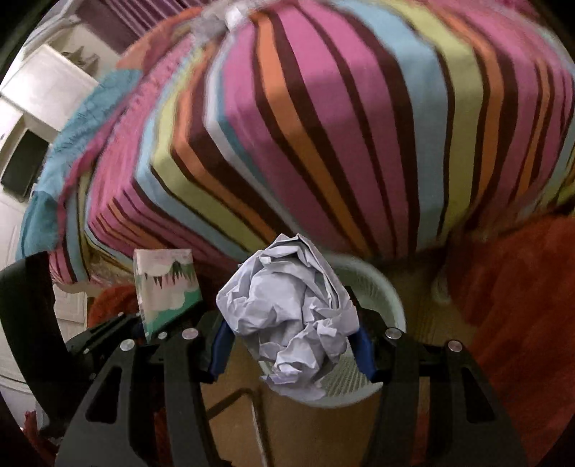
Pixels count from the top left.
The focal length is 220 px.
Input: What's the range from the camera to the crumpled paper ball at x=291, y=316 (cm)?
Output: 7.8cm
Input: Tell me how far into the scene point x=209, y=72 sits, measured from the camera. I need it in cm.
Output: 18.3cm
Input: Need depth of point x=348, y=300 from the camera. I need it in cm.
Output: 8.6cm
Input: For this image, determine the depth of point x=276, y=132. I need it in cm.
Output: 14.9cm
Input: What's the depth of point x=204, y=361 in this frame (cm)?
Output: 6.5cm
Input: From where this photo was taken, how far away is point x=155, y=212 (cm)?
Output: 22.6cm
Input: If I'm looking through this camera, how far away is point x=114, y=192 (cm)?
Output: 22.4cm
